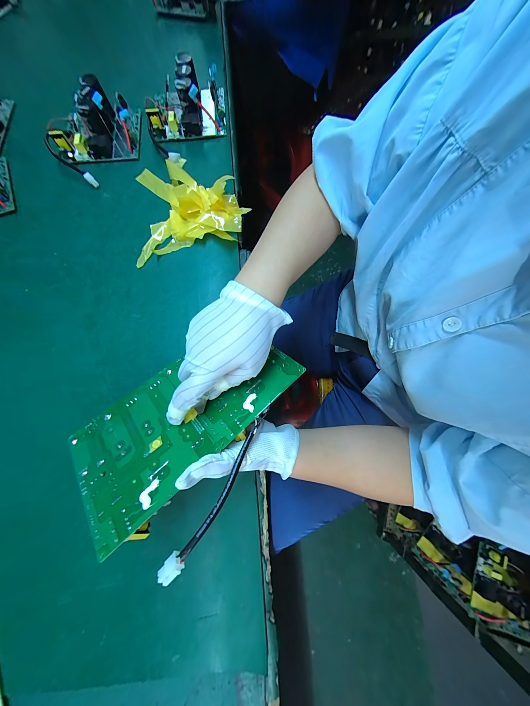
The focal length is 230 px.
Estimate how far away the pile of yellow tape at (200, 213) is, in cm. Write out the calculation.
Endpoints: (137, 266), (232, 178)
Actual size ≈ 21.4 cm
Size in pixels = √((232 - 137)² + (266 - 178)²) = 129 px
Depth = focal length · actual size / size in pixels = 230 · 21.4 / 129 = 38.2 cm
